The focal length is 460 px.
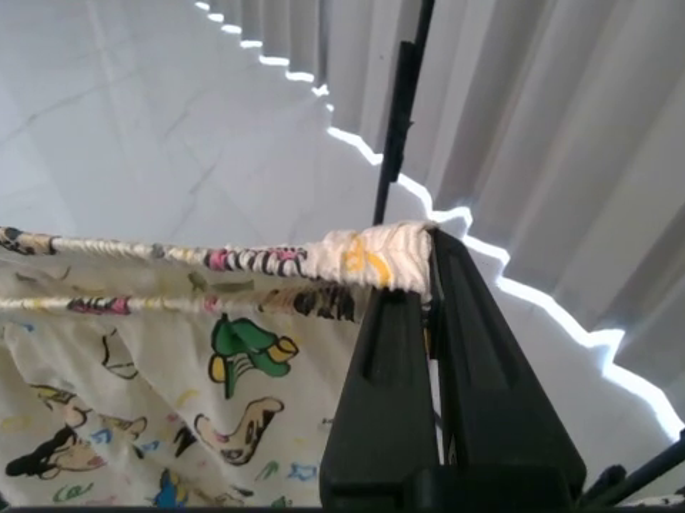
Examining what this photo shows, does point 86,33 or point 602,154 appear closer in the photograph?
point 602,154

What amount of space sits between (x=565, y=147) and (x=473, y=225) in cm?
42.5

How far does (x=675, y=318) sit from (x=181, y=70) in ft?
6.869

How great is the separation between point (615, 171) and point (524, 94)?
30.3cm

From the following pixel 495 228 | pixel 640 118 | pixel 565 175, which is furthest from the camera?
pixel 495 228

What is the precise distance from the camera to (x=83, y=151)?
5.475 ft

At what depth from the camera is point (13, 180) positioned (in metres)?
1.554

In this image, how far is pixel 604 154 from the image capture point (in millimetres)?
1032

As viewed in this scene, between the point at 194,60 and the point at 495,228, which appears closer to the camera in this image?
the point at 495,228

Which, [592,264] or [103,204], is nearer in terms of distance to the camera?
[592,264]

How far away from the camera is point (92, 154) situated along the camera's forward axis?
65.56 inches

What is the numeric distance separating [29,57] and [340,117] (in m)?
1.389

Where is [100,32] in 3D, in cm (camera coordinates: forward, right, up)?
(228.5, -115.6, 107.9)

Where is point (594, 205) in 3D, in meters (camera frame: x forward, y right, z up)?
(1.113, 0.636, 0.129)

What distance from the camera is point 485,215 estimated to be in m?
1.414

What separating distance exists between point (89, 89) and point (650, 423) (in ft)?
7.488

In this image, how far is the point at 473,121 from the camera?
1318 millimetres

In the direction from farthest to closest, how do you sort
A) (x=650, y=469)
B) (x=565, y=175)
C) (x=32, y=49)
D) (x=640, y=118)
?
(x=32, y=49) > (x=565, y=175) > (x=640, y=118) > (x=650, y=469)

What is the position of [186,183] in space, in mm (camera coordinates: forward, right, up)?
(1596, -524, 248)

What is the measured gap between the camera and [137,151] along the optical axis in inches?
66.50

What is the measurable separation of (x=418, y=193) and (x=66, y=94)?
4.763 feet

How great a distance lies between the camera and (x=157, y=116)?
1.850 m

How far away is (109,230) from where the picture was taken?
142.9 centimetres
